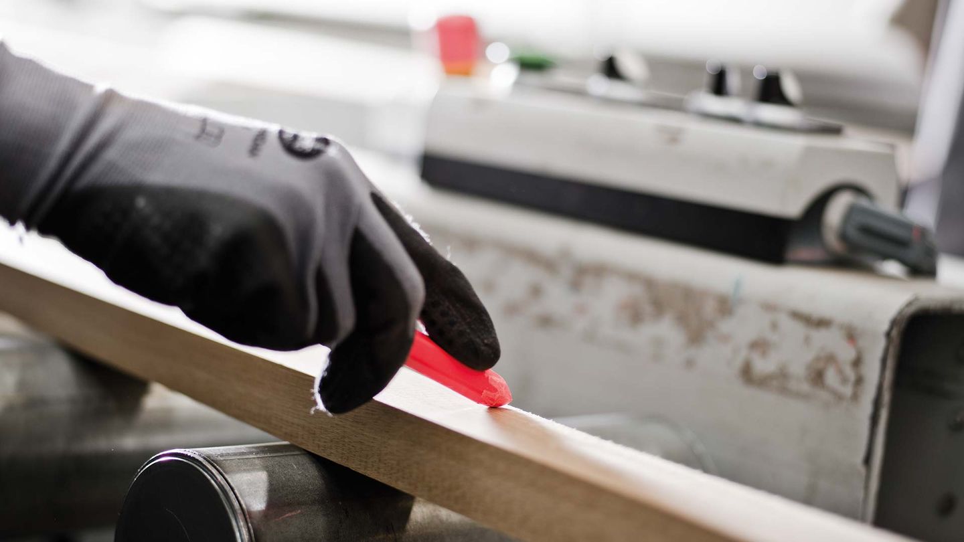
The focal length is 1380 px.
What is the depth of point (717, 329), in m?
0.69
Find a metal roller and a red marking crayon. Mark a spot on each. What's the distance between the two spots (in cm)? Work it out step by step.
Metal roller: pixel (274, 500), depth ≈ 50.0 cm
Red marking crayon: pixel (457, 373), depth ≈ 49.6 cm
Offset across the image ≈ 8.1 cm
Depth offset = 50.0 − 49.6 = 0.4 cm
Straight-line distance = √(offset across the image² + depth offset²) = √(8.1² + 0.4²) = 8.1 cm
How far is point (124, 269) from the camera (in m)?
0.45
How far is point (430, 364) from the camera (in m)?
0.49
